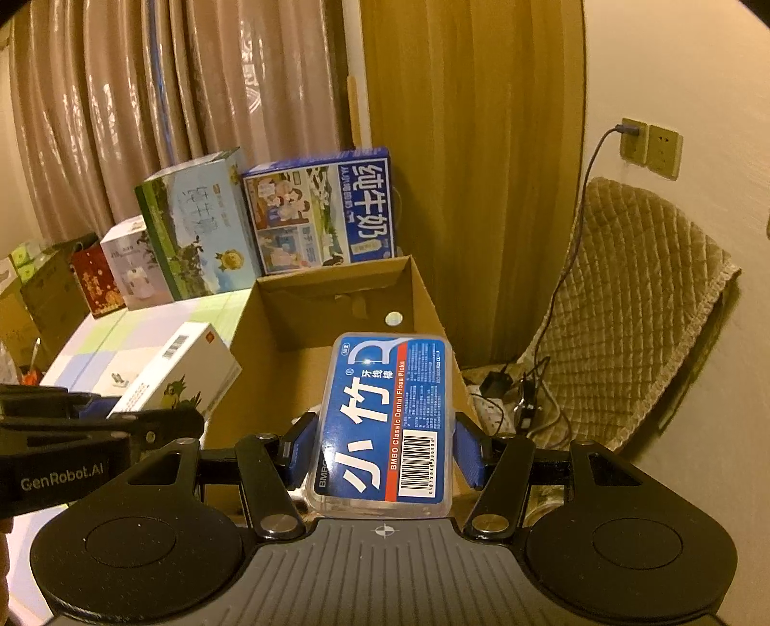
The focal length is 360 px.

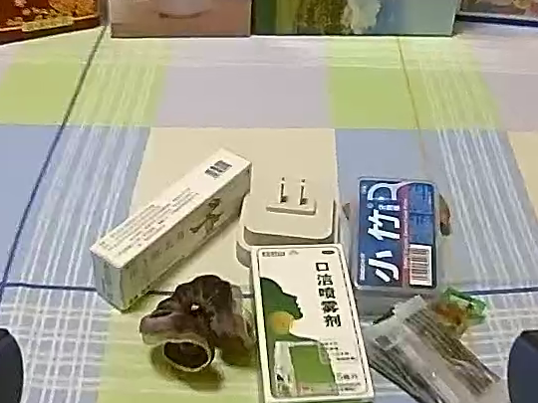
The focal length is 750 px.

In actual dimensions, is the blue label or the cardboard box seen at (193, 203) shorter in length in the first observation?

the blue label

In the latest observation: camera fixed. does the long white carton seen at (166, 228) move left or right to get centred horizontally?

right

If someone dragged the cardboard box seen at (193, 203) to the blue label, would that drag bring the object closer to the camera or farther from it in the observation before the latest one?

closer

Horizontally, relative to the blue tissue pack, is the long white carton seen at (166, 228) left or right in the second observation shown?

left

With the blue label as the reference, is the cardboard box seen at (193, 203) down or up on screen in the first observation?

up

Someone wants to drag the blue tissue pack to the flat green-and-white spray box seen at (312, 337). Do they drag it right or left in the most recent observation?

left

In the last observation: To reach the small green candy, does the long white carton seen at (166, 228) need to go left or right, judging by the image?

right

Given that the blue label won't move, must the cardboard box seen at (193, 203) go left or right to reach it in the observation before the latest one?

right

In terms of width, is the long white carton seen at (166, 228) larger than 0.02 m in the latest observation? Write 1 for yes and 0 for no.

1

